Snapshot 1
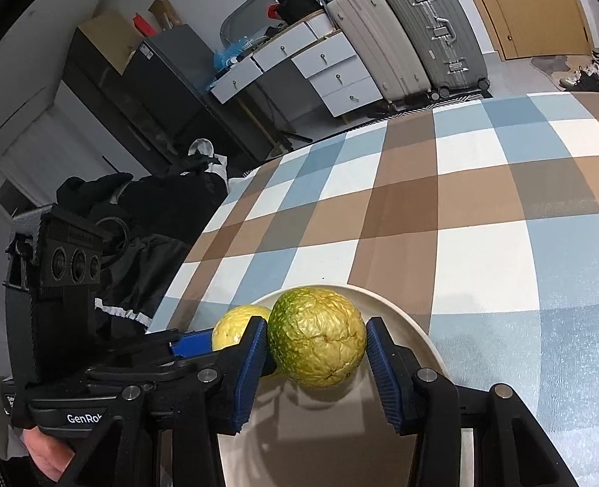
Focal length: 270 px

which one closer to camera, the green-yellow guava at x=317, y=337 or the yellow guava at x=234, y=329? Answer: The green-yellow guava
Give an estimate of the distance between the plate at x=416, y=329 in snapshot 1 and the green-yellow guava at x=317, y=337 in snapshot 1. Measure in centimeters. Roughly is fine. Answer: About 5 centimeters
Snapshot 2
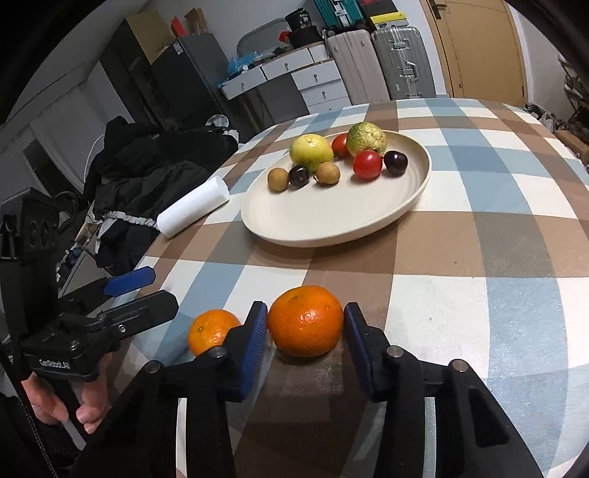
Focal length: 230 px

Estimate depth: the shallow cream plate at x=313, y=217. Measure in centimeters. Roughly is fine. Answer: About 21 centimeters
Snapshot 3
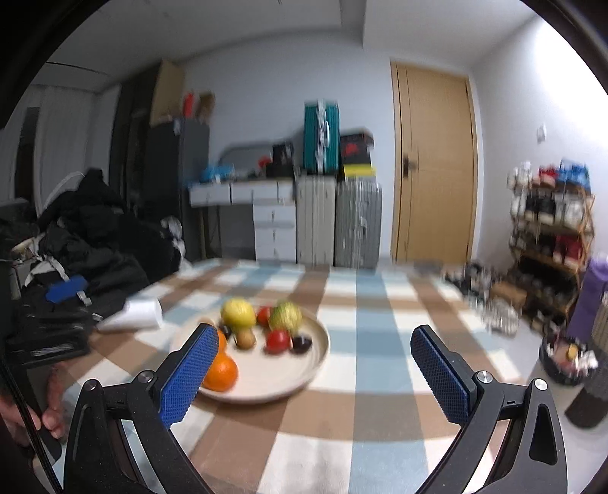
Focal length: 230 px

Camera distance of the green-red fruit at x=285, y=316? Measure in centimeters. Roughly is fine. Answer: About 29 centimeters
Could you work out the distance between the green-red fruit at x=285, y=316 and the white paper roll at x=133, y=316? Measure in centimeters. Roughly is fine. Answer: About 24 centimeters
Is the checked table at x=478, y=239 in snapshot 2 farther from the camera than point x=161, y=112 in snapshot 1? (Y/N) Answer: N
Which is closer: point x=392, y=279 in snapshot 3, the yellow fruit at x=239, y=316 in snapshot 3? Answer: The yellow fruit at x=239, y=316 in snapshot 3
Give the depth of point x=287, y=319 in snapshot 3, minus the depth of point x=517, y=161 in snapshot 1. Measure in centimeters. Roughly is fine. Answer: 13 centimeters
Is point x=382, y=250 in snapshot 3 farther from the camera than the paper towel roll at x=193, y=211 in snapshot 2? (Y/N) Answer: Y
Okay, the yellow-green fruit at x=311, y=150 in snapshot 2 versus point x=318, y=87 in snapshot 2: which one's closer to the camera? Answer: The yellow-green fruit at x=311, y=150 in snapshot 2
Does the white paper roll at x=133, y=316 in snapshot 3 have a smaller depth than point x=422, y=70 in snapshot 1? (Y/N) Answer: Y
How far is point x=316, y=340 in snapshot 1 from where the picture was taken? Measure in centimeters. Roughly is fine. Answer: About 10 centimeters
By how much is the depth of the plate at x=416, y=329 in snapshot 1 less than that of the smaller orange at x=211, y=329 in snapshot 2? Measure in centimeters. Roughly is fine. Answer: 2 centimeters
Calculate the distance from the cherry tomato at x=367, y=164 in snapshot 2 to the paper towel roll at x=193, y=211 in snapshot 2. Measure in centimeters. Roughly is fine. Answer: About 24 centimeters
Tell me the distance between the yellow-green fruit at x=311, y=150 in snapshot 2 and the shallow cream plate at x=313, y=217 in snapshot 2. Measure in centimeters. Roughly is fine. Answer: About 8 centimeters
